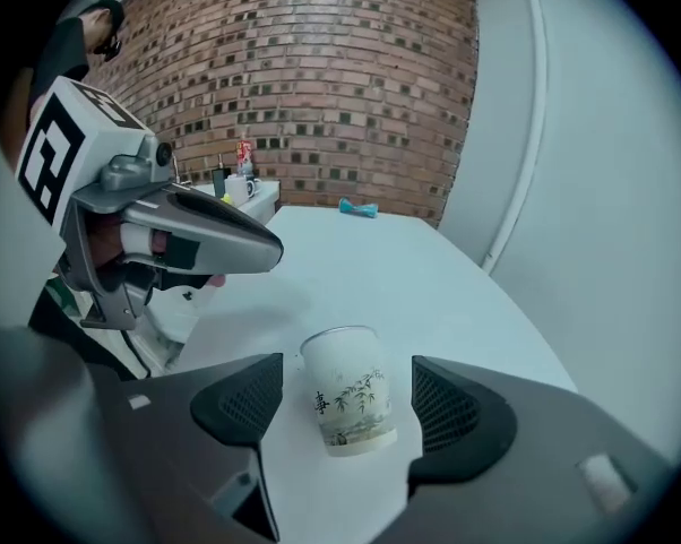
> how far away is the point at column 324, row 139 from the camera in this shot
Around 0.606 m.
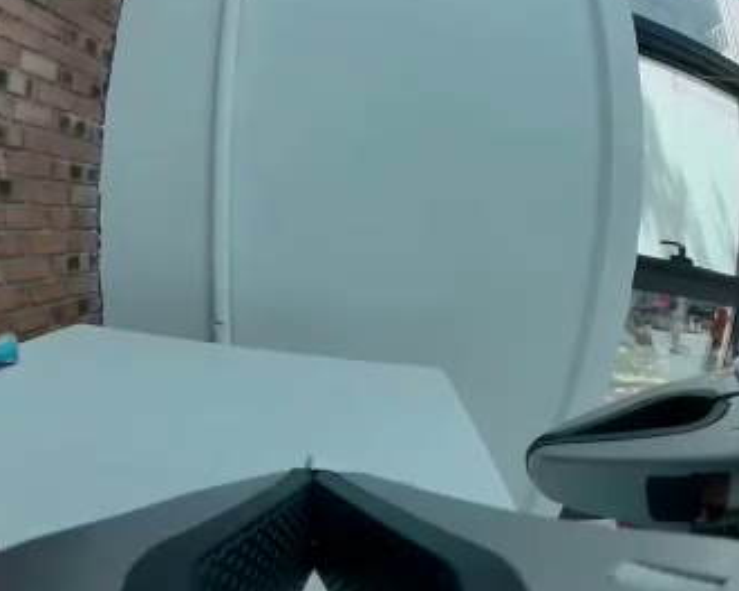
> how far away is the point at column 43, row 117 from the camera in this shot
Around 0.505 m.
